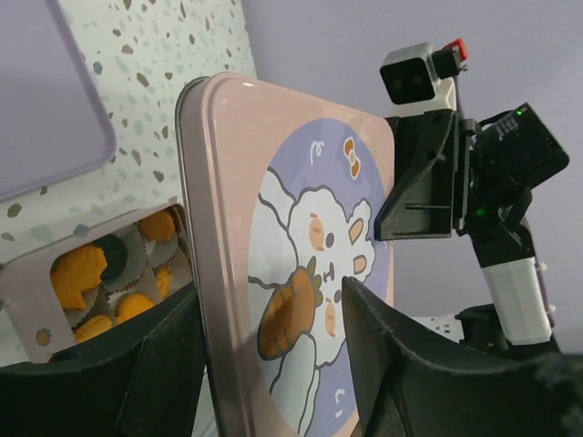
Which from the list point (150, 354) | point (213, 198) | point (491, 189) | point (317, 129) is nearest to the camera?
point (150, 354)

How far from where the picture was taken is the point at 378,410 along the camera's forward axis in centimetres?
8.3

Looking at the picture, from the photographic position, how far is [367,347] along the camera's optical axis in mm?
95

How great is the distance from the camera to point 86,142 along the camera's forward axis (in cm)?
36.4

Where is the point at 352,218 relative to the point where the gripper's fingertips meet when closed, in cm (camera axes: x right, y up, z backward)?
(3.9, 2.6, -5.4)

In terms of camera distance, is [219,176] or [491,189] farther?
[491,189]

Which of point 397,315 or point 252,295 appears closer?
point 397,315

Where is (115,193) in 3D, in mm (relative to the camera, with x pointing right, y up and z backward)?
(-203, 31, -393)

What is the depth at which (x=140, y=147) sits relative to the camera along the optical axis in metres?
0.441

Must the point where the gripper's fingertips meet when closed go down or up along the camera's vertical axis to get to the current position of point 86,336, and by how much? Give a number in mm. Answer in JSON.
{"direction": "down", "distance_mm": 71}

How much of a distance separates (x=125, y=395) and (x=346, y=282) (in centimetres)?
8.1

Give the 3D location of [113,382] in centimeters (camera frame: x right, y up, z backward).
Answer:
(-3.3, -2.9, -6.3)

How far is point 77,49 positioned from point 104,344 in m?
0.406

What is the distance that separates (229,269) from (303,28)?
2.742 feet

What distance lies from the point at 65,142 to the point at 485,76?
29.30 inches

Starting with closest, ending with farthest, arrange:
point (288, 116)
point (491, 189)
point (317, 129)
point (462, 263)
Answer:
1. point (288, 116)
2. point (317, 129)
3. point (491, 189)
4. point (462, 263)

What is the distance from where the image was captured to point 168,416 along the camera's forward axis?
0.090 metres

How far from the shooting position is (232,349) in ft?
0.373

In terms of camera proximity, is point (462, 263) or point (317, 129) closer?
point (317, 129)

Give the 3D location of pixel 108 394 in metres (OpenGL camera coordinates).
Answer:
(-0.033, -0.030, -0.061)

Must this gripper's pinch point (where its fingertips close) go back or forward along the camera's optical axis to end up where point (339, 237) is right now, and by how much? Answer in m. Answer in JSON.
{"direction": "forward", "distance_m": 0.039}

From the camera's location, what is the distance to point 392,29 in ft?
2.468

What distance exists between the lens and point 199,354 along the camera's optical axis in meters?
0.119

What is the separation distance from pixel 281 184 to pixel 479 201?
30.2 centimetres

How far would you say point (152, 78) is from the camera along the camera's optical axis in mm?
482

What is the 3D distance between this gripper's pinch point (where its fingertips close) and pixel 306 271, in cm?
1.6

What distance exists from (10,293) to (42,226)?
62 millimetres
